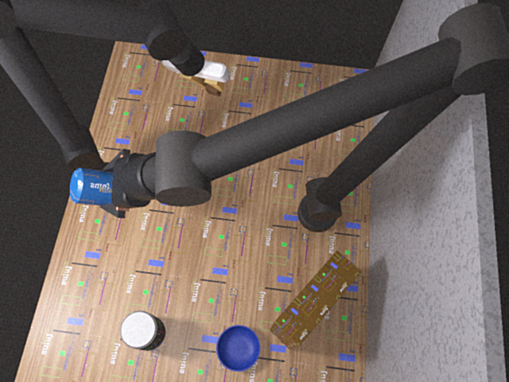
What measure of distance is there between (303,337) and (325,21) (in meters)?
1.811

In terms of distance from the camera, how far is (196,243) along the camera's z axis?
1073 millimetres

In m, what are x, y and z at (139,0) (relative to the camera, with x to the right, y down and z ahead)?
(-0.579, -0.959, 2.254)

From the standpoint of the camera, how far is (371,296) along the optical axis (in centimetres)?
100.5

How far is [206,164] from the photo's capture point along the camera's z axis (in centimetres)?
57.0

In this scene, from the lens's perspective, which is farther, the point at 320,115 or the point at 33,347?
the point at 33,347

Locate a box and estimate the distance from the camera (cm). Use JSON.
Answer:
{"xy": [315, 301], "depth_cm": 83.3}

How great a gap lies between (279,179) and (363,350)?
0.446 metres

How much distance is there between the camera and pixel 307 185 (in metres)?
1.008

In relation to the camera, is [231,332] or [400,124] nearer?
[400,124]

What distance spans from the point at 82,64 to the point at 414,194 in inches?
71.49

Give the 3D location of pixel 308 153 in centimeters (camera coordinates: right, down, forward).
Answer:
(14.0, -9.6, 116.4)

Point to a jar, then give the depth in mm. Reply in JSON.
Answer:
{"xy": [91, 187], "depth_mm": 817}

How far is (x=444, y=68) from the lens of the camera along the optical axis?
1.726ft

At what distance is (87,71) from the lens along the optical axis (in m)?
2.093

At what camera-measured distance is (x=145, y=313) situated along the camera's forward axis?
905 millimetres

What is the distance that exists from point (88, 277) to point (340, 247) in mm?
596

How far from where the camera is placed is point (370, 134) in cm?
74.7

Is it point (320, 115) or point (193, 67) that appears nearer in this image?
point (320, 115)
